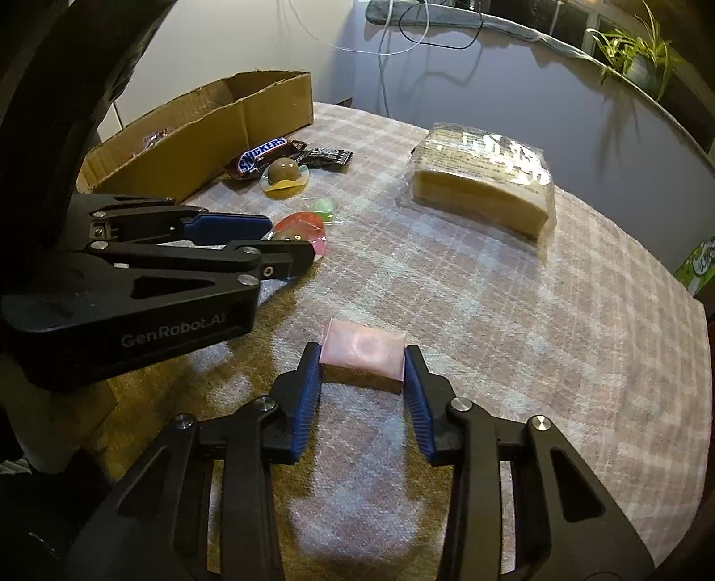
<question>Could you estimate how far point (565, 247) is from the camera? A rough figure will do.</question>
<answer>18 cm</answer>
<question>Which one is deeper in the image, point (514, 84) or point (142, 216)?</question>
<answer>point (514, 84)</answer>
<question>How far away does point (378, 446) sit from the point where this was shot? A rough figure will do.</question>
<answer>10 cm</answer>
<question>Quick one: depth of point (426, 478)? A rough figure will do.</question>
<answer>9 cm</answer>
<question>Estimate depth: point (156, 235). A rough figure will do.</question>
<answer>11 cm</answer>
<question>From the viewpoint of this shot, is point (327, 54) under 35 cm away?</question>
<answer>no</answer>
